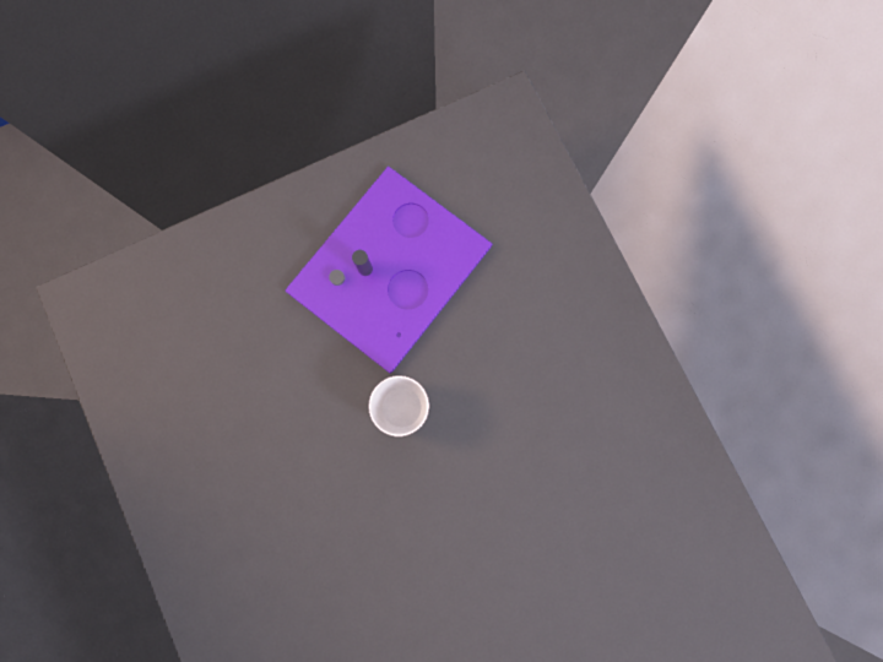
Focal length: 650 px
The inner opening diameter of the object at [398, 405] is 2.0in.
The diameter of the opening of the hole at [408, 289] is 1.5in.
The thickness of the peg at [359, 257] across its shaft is 0.6in.
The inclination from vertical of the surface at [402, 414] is 90 deg.
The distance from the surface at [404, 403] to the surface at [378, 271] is 5.1in.
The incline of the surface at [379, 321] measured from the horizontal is 0 deg.
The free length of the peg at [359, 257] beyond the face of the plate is 1.7in.
